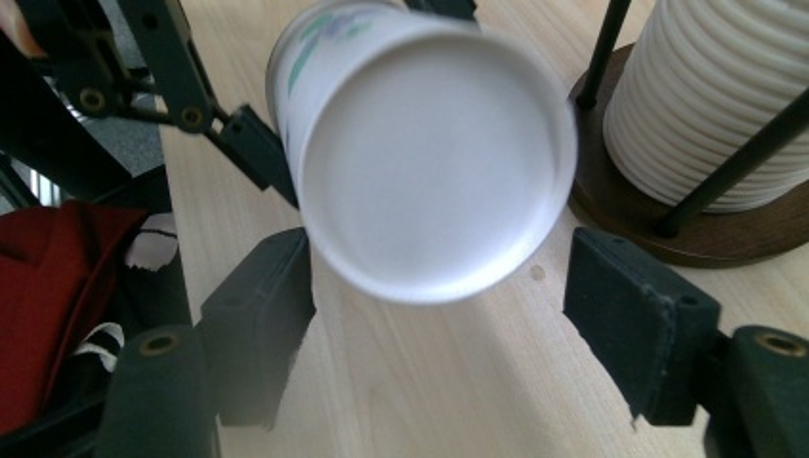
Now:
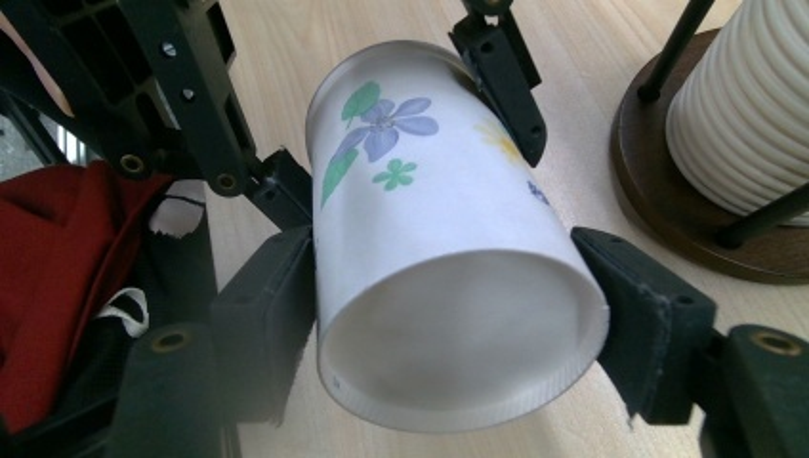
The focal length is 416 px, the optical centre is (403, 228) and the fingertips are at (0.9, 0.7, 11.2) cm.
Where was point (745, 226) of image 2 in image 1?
[677, 215]
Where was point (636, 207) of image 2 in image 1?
[584, 207]
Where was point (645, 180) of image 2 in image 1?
[589, 180]
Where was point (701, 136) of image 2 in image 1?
[633, 134]
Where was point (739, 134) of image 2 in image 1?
[665, 128]
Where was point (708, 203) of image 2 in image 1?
[645, 197]
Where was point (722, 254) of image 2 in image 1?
[661, 244]
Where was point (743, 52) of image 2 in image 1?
[661, 54]
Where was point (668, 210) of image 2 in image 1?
[611, 208]
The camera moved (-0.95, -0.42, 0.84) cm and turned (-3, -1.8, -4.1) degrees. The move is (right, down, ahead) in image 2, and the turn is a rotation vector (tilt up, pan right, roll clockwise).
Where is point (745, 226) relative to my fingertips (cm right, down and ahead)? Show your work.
Match in image 1: (677, 215)
Lens distortion: small
Corrected for the turn = (677, 215) rotated by (3, 1.8, 4.1) degrees = (698, 213)
Shift in x = 698 - 745 = -47 px
Pixels from centre = 698 - 403 = 295 px
Depth = (focal length * move right - pixels from centre * move ahead) / shift = (416 * (-0.95) - 295 * 0.84) / (-47) = (-395.2 - 247.8) / (-47) = -643 / (-47) = 13.7 cm
Right of the camera = (x - centre x) * depth / focal length = (745 - 403) * 13.7 / 416 = 11.3 cm
Down from the camera = (y - centre y) * depth / focal length = (226 - 228) * 13.7 / 416 = -0.1 cm
Offset = (right, down, depth) - fingertips = (11.3, -0.1, 13.7) - (0.9, 0.7, 11.2) = (10.4, -0.8, 2.5) cm
Between the fingers? no
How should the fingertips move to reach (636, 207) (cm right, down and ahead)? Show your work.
Match in image 1: (584, 207)
Lens distortion: small
Corrected for the turn = (584, 207) rotated by (3, 1.8, 4.1) degrees = (602, 198)
Shift in x = 602 - 636 = -34 px
Pixels from centre = 602 - 403 = 199 px
Depth = (focal length * move right - pixels from centre * move ahead) / shift = (416 * (-0.95) - 199 * 0.84) / (-34) = (-395.2 - 167.16) / (-34) = -562.36 / (-34) = 16.5 cm
Right of the camera = (x - centre x) * depth / focal length = (636 - 403) * 16.5 / 416 = 9.2 cm
Down from the camera = (y - centre y) * depth / focal length = (207 - 228) * 16.5 / 416 = -0.8 cm
Offset = (right, down, depth) - fingertips = (9.2, -0.8, 16.5) - (0.9, 0.7, 11.2) = (8.3, -1.5, 5.3) cm
Between the fingers? no
